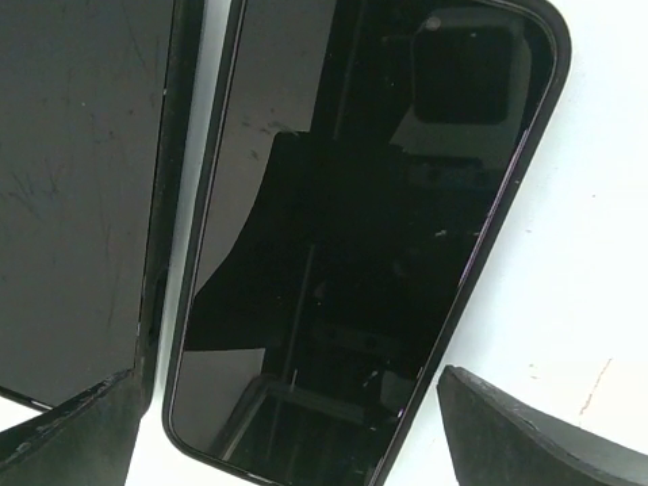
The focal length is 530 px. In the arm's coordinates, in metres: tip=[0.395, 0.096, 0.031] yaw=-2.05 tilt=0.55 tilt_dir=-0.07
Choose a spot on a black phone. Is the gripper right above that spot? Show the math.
Black phone: at (380, 122)
Where the gripper would land: (296, 373)
Gap right in the picture ≈ 0.021 m
Gap up in the picture ≈ 0.070 m
Picture right, in the arm's axes = (cos(yaw), sin(yaw)) = (cos(-2.05), sin(-2.05)) = (-0.461, -0.887)
Picture up, in the arm's axes = (-sin(yaw), cos(yaw)) = (0.887, -0.461)
Move = gap right × picture right + gap up × picture up = 0.021 × (-0.461, -0.887) + 0.070 × (0.887, -0.461) = (0.052, -0.051) m
Goal = tip + move = (0.395, 0.096) + (0.052, -0.051) = (0.447, 0.045) m
Length of the move = √(0.052² + (-0.051)²) = 0.073 m
Lined up (within 0.02 m)? 0.073 ≥ 0.02, so no
